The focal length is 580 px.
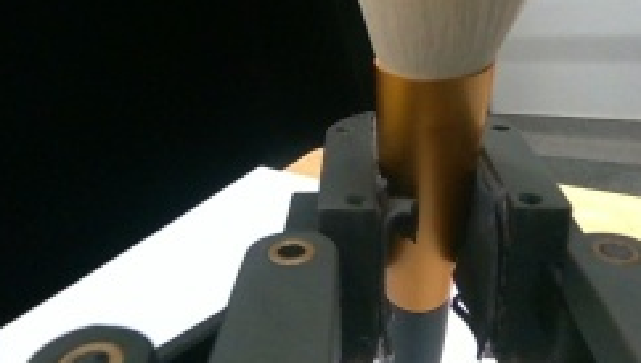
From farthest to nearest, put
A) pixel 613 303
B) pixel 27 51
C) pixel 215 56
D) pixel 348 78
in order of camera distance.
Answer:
1. pixel 348 78
2. pixel 215 56
3. pixel 27 51
4. pixel 613 303

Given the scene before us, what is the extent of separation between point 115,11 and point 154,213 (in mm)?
453

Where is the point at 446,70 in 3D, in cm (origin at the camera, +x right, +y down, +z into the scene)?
(1.7, -1.5, 7.7)

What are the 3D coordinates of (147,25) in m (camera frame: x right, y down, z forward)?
(-0.377, -0.343, 1.265)

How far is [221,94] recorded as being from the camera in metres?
1.418

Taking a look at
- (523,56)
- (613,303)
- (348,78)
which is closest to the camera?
(613,303)

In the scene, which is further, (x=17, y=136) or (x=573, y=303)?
(x=17, y=136)

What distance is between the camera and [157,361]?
0.207 feet

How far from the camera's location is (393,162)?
8.9 centimetres

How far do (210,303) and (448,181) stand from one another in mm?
456

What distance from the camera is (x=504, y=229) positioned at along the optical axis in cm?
7.8

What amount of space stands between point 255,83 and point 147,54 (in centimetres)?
29.5

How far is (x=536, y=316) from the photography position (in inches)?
3.16

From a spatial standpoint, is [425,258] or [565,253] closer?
[565,253]

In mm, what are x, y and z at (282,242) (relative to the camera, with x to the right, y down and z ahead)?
(-5, 8, 75)

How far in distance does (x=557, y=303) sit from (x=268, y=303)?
39 millimetres

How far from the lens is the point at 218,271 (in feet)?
1.831

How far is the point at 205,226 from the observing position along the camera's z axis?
0.644m

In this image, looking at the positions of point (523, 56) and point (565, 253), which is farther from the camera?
point (523, 56)

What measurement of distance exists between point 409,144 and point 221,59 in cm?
136.9

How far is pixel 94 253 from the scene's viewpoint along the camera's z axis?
128.1cm

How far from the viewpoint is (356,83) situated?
1588mm

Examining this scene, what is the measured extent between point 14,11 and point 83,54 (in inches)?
5.65
